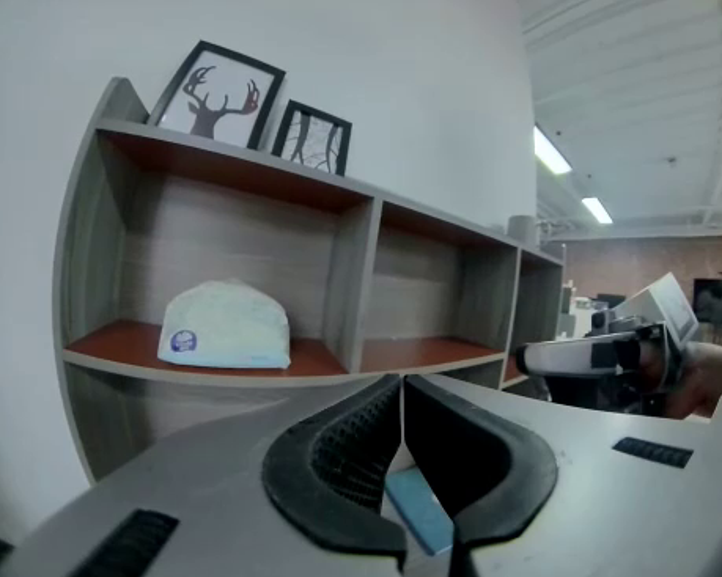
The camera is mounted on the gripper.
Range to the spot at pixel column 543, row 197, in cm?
Approximately 304.5 centimetres.

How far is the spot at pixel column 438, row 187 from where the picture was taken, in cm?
Looks like 45.1 centimetres.

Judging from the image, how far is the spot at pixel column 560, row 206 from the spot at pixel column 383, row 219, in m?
Roughly 4.682 metres.

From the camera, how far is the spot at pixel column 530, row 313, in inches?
22.3 inches, roughly.

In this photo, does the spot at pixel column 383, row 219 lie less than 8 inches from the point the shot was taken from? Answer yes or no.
no

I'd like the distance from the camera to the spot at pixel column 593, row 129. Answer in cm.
I'd say 134.2 centimetres.

